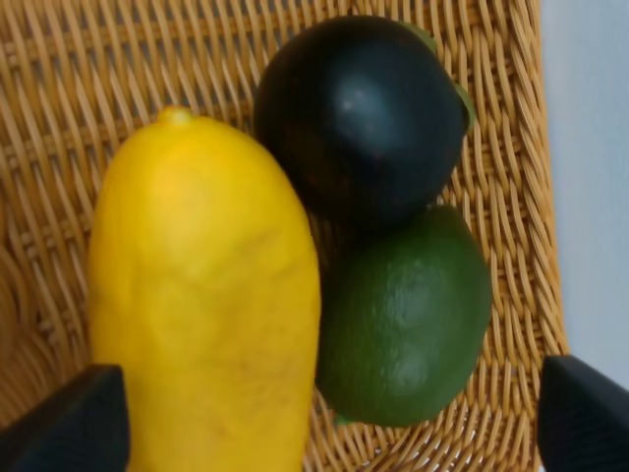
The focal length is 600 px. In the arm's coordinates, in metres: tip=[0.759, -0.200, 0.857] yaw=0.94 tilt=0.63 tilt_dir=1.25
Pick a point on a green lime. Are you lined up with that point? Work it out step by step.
Green lime: pixel (405, 315)
Spot straight below the gripper: (258, 344)
Gap right in the image ≈ 0.053 m
Gap up in the image ≈ -0.005 m (as if seen from straight overhead; perspective puts the point's pixel above the landing spot)
Image right, in the arm's axes = (cos(yaw), sin(yaw)) = (cos(0.94), sin(0.94)) = (0.590, 0.808)
Image up, in the arm's axes = (-sin(yaw), cos(yaw)) = (-0.808, 0.590)
Move = gap right × image right + gap up × image up = 0.053 × (0.590, 0.808) + (-0.005) × (-0.808, 0.590) = (0.035, 0.040) m
New position = tip + move = (0.759, -0.200) + (0.035, 0.040) = (0.794, -0.160) m
Length of the move = √(0.035² + 0.040²) = 0.053 m
Lined up (within 0.02 m)? 0.053 ≥ 0.02, so no
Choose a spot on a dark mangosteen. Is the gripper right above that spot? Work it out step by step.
Dark mangosteen: pixel (359, 108)
Spot straight below the gripper: (258, 344)
Gap right in the image ≈ 0.028 m
Gap up in the image ≈ 0.054 m
Image right, in the arm's axes = (cos(yaw), sin(yaw)) = (cos(0.94), sin(0.94)) = (0.590, 0.808)
Image up, in the arm's axes = (-sin(yaw), cos(yaw)) = (-0.808, 0.590)
Move = gap right × image right + gap up × image up = 0.028 × (0.590, 0.808) + 0.054 × (-0.808, 0.590) = (-0.027, 0.054) m
New position = tip + move = (0.759, -0.200) + (-0.027, 0.054) = (0.732, -0.146) m
Length of the move = √((-0.027)² + 0.054²) = 0.060 m
Lined up (within 0.02 m)? 0.060 ≥ 0.02, so no
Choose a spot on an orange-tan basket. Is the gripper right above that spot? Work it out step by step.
Orange-tan basket: pixel (79, 79)
Spot straight below the gripper: (258, 344)
Gap right in the image ≈ -0.019 m
Gap up in the image ≈ 0.062 m
Image right, in the arm's axes = (cos(yaw), sin(yaw)) = (cos(0.94), sin(0.94)) = (0.590, 0.808)
Image up, in the arm's axes = (-sin(yaw), cos(yaw)) = (-0.808, 0.590)
Move = gap right × image right + gap up × image up = -0.019 × (0.590, 0.808) + 0.062 × (-0.808, 0.590) = (-0.061, 0.021) m
New position = tip + move = (0.759, -0.200) + (-0.061, 0.021) = (0.698, -0.179) m
Length of the move = √((-0.061)² + 0.021²) = 0.065 m
Lined up (within 0.02 m)? 0.065 ≥ 0.02, so no
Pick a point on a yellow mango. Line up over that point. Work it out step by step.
Yellow mango: pixel (201, 295)
Spot straight below the gripper: (258, 344)
Gap right in the image ≈ -0.014 m
Gap up in the image ≈ 0.014 m
Image right, in the arm's axes = (cos(yaw), sin(yaw)) = (cos(0.94), sin(0.94)) = (0.590, 0.808)
Image up, in the arm's axes = (-sin(yaw), cos(yaw)) = (-0.808, 0.590)
Move = gap right × image right + gap up × image up = -0.014 × (0.590, 0.808) + 0.014 × (-0.808, 0.590) = (-0.020, -0.003) m
New position = tip + move = (0.759, -0.200) + (-0.020, -0.003) = (0.739, -0.203) m
Length of the move = √((-0.020)² + (-0.003)²) = 0.02022 m
Lined up already (within 0.02 m)? 0.02022 ≥ 0.02, so no
